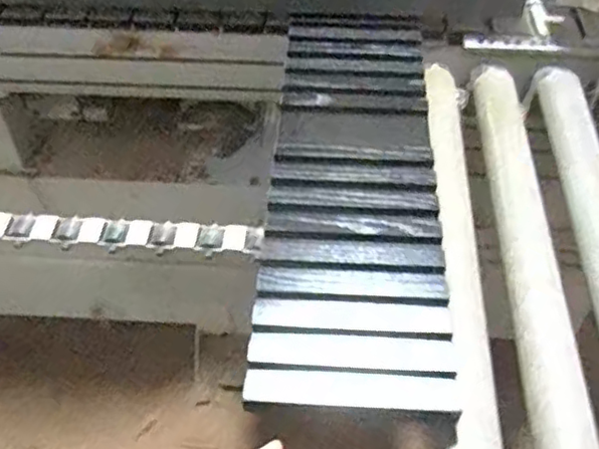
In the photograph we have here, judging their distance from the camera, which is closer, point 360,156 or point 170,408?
point 360,156

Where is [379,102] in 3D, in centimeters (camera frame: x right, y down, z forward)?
(9.6, -14.6, 79.8)

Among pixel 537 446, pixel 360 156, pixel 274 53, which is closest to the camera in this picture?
pixel 537 446

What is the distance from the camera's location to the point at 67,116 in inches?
48.58

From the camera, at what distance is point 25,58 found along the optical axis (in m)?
1.03

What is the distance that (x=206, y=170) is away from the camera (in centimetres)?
119.5

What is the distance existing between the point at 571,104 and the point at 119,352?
1.14 metres

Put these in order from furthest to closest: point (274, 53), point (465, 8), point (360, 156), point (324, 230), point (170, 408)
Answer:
point (170, 408)
point (274, 53)
point (465, 8)
point (360, 156)
point (324, 230)

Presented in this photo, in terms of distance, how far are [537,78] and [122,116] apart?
75.0 centimetres

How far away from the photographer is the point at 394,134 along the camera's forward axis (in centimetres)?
75.5

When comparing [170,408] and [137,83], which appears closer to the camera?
[137,83]

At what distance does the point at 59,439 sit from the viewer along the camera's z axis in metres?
1.49

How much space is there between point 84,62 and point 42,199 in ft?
0.98

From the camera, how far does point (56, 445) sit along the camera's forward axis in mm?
1476

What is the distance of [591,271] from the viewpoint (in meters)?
0.67

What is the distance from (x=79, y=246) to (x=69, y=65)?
44.3 centimetres

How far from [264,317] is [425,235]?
18.2 cm

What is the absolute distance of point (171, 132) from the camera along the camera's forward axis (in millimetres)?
1273

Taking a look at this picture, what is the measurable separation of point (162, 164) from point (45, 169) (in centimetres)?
21.2

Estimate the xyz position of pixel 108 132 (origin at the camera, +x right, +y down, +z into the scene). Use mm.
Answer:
(-363, -175, 1269)

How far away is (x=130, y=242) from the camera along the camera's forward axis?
690 mm

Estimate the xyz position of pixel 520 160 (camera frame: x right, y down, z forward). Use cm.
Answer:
(24.7, -7.2, 74.5)

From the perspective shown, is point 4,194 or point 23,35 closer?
point 23,35
